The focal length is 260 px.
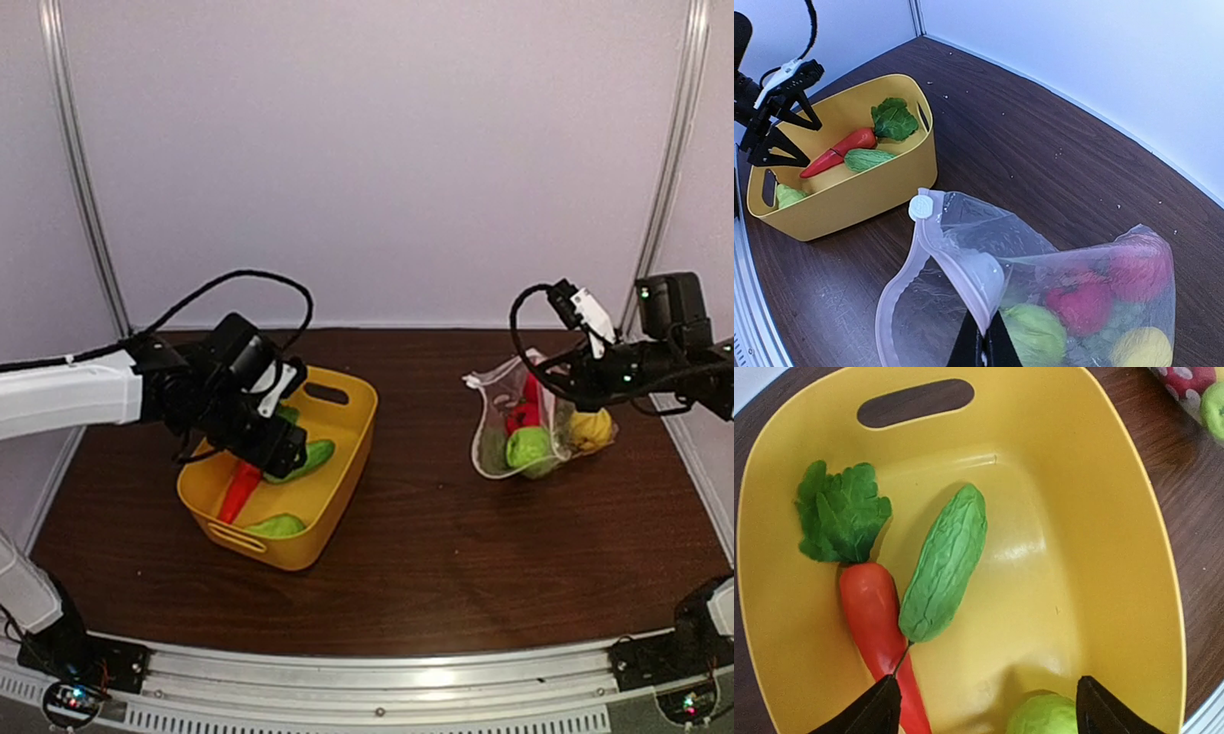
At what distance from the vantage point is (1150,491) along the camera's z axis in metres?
0.10

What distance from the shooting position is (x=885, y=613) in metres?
0.18

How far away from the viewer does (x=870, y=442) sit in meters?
0.17

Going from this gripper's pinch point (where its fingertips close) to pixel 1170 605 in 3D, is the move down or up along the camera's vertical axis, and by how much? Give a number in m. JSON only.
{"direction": "up", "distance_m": 0.031}

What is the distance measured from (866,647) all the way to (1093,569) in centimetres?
17.5

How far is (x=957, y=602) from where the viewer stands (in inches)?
7.07

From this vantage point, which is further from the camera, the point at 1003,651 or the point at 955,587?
the point at 1003,651

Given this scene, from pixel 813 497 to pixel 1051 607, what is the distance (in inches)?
8.08

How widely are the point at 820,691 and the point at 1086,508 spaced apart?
0.708 feet

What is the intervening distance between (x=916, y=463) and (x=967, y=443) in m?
0.05

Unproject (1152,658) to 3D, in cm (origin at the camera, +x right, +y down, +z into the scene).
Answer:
(9.3, 5.6, 11.5)

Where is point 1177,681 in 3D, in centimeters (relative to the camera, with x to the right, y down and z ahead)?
(9.7, 6.2, 9.5)

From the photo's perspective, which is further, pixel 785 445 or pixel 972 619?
pixel 972 619

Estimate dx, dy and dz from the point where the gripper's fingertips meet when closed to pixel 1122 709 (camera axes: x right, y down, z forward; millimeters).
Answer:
(41, -6, -30)

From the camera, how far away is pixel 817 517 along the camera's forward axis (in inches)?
6.24

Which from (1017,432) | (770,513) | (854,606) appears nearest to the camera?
(770,513)

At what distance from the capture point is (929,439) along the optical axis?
0.616ft

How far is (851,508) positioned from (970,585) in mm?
117

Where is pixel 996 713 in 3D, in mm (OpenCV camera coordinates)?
(10, 135, 197)

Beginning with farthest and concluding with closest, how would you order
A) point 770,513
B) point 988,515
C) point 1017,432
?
1. point 988,515
2. point 1017,432
3. point 770,513

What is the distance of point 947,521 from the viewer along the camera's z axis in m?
0.18

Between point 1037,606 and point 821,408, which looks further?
point 1037,606

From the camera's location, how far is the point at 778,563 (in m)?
0.12

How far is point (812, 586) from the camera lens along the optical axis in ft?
0.51

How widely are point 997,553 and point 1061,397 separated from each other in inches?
5.05

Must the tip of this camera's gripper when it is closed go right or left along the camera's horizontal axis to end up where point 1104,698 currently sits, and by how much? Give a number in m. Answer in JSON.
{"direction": "right", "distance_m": 0.038}

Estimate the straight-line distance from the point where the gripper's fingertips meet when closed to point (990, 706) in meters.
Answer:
0.13
